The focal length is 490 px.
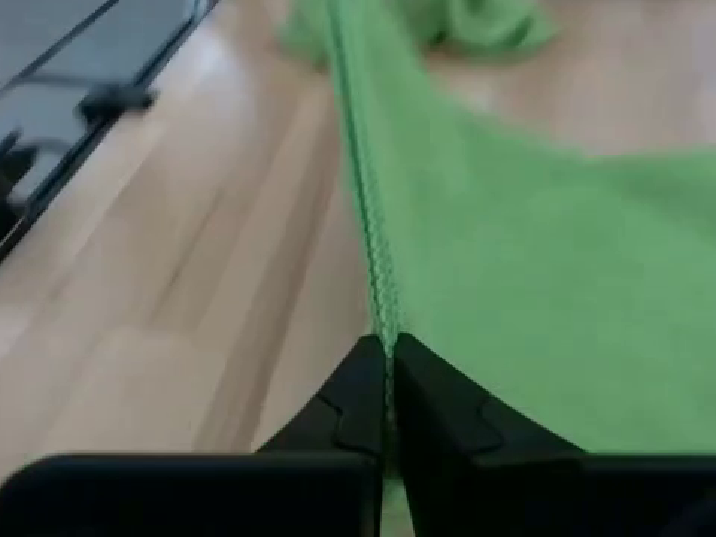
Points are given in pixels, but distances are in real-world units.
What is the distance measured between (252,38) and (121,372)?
340mm

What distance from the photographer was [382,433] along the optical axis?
67mm

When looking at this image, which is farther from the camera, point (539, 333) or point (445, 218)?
point (445, 218)

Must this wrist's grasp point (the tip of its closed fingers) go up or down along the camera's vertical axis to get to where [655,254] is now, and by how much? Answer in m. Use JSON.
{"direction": "up", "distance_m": 0.026}

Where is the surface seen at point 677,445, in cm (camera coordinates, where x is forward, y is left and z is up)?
(19.7, -12.8, -7.1)

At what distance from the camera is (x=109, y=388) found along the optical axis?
22.3 cm

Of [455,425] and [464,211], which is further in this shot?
[464,211]

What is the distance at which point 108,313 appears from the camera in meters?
0.250

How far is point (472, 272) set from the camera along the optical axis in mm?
256

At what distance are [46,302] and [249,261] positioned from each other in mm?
113

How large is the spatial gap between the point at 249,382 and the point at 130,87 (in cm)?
28.6

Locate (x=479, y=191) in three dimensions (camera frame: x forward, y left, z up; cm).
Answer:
(29.1, -7.2, 4.6)

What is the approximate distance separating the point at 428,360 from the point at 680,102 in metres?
0.361

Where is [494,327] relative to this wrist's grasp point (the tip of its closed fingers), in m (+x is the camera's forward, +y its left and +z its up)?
(0.126, -0.060, -0.009)

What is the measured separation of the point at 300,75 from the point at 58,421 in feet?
1.006

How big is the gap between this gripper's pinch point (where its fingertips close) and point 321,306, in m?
0.142

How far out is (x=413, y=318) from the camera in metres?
0.239

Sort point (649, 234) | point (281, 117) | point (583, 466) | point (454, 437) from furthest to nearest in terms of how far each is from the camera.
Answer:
point (281, 117)
point (649, 234)
point (454, 437)
point (583, 466)

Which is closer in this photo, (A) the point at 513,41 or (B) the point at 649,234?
(B) the point at 649,234

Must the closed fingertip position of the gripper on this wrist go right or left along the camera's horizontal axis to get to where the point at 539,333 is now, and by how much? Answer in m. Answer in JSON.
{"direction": "right", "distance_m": 0.080}

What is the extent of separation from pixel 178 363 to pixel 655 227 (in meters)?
0.261

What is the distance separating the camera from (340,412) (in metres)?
0.068

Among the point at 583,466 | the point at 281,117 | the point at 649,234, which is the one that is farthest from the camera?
the point at 281,117

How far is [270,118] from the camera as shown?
358 mm

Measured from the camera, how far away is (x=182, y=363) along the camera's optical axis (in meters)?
0.231

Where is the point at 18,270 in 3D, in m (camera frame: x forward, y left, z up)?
(0.272, 0.200, -0.001)

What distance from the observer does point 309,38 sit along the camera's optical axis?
1.312ft
